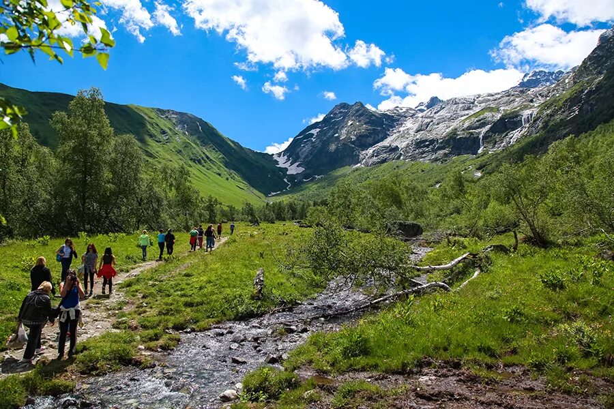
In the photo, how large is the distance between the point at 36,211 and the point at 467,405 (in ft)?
182

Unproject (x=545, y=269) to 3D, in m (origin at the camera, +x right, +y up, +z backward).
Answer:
(14.64, -4.00, -20.52)

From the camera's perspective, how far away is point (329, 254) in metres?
21.8

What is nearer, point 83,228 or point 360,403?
point 360,403

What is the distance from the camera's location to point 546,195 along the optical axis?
31.2m

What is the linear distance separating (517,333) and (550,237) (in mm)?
21790

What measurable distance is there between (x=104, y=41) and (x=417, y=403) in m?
11.0

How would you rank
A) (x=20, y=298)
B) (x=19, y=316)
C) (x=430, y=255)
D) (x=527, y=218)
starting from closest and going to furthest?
(x=19, y=316), (x=20, y=298), (x=527, y=218), (x=430, y=255)

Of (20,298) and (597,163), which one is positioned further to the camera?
(597,163)

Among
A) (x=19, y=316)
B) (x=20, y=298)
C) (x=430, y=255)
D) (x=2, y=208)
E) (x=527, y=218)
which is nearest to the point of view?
(x=19, y=316)

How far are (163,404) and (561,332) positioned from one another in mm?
14281

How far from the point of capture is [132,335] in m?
16.0

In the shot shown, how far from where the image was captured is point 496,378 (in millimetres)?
10672

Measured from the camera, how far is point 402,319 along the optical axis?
15578 mm

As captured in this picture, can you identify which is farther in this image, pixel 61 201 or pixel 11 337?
pixel 61 201

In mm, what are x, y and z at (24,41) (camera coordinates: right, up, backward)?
(-3151, 1818, -3732)

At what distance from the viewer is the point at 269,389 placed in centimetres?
1137

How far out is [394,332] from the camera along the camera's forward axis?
1441cm

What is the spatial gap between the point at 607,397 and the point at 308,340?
35.7ft

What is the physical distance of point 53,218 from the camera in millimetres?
46688

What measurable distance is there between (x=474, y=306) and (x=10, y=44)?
18276 millimetres

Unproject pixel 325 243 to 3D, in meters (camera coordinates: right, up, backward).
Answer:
(1.23, -2.58, -21.95)

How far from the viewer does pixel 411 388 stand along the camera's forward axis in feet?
34.8
